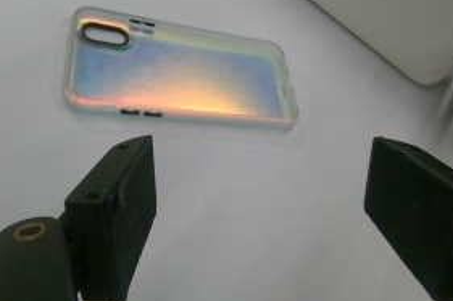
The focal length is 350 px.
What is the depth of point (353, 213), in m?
0.224
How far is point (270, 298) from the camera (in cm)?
18.1
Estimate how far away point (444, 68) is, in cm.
28.7
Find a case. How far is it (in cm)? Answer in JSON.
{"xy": [179, 76], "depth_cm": 23.2}
